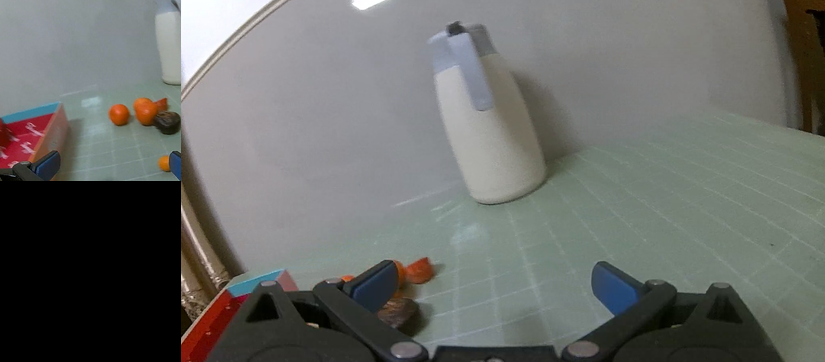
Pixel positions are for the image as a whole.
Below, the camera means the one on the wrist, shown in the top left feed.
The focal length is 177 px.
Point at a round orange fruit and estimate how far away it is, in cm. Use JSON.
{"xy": [119, 114], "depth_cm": 31.6}
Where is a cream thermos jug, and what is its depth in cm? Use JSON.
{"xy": [179, 42], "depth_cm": 42.3}
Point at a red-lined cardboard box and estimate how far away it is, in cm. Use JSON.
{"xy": [21, 136], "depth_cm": 36.4}
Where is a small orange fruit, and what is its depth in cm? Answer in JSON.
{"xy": [164, 163], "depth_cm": 18.8}
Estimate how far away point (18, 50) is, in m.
0.548
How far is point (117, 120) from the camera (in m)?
0.319
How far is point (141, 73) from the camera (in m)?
0.589
